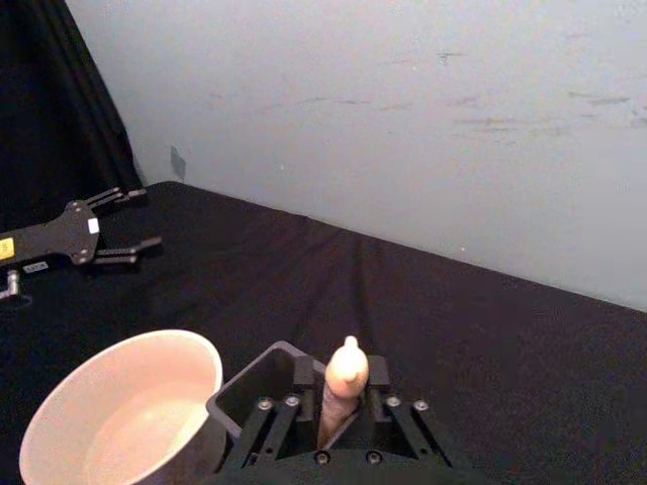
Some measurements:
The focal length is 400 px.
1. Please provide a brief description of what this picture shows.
A black robotic gripper holds a pale object with a small nub above a black-covered surface, beside a light-coloured bowl and a dark container, with a second robotic gripper at the left and a grey wall behind.
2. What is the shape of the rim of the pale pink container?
Round
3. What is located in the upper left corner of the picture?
A black curtain
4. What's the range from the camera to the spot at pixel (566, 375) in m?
0.303
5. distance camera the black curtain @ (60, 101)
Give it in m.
0.864
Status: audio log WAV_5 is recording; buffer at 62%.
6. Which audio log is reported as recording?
WAV_5
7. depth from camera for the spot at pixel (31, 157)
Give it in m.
0.857
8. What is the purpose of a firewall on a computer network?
A firewall monitors network traffic and blocks connections that its rules do not permit.
